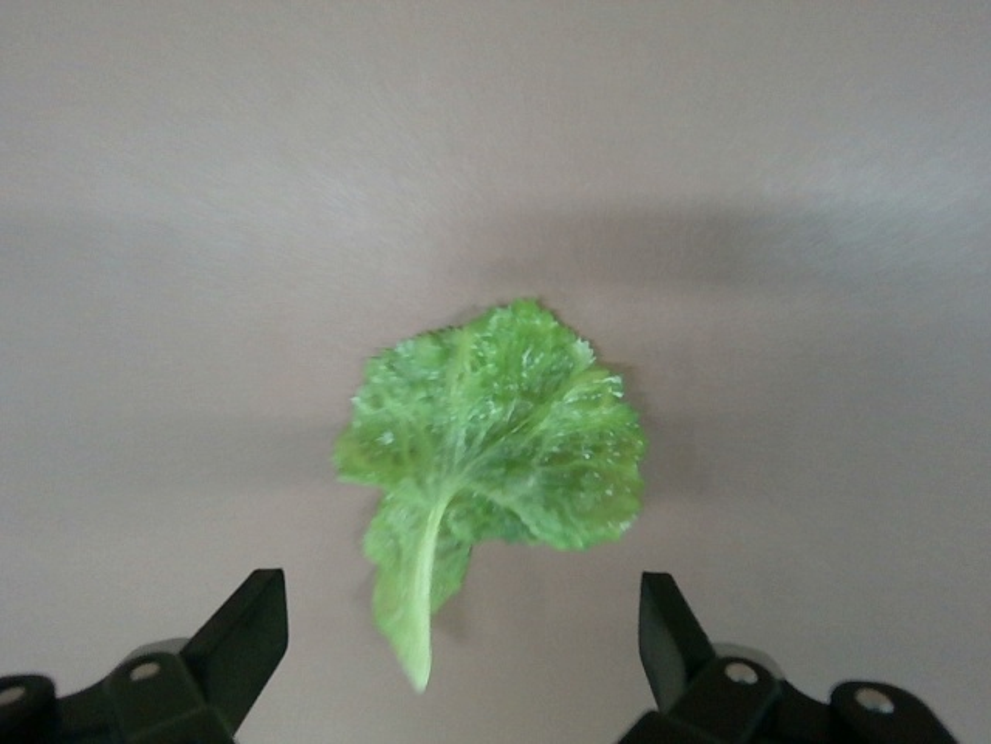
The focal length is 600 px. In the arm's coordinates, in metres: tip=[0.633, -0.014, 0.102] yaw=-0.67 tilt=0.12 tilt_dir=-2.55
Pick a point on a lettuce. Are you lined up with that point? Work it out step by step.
Lettuce: pixel (496, 440)
Going straight down, the gripper lands at: (483, 484)
Offset right in the picture: about 0.006 m
Offset up in the picture: about 0.017 m
Picture right, in the arm's axes = (cos(yaw), sin(yaw)) = (cos(-0.67), sin(-0.67)) = (0.784, -0.621)
Picture up, in the arm's axes = (-sin(yaw), cos(yaw)) = (0.621, 0.784)
Move = offset right * picture right + offset up * picture up = 0.006 * (0.784, -0.621) + 0.017 * (0.621, 0.784) = (0.015, 0.010) m
New position = tip + move = (0.633, -0.014) + (0.015, 0.010) = (0.648, -0.004) m
Distance to move = sqrt(0.015^2 + 0.010^2) = 0.018 m
Lined up (within 0.02 m)? 0.018 < 0.02, so yes
